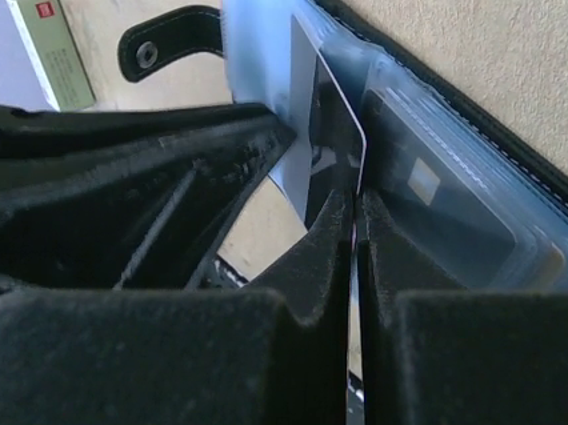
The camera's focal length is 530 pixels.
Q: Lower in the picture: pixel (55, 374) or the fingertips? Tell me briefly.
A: In the picture, pixel (55, 374) appears lower than the fingertips.
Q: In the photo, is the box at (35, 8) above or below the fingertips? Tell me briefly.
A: In the photo, the box at (35, 8) is above the fingertips.
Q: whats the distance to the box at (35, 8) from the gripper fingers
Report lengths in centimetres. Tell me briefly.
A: Estimated at 44.1 centimeters.
